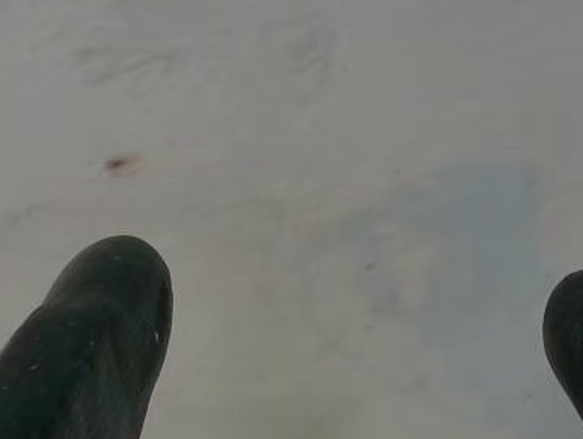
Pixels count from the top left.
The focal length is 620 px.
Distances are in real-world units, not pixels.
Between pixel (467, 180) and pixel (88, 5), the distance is 20.2 centimeters.
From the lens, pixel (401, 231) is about 35.0 centimeters away.
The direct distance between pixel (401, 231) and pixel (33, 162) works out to 19.9 centimeters.
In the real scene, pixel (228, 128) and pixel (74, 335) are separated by 24.2 centimeters, point to point.
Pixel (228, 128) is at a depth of 30.6 centimeters.
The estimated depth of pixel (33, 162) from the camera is 31.7 centimeters.
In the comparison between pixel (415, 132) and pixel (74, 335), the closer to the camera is pixel (74, 335).
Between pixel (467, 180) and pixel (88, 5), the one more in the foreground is pixel (88, 5).
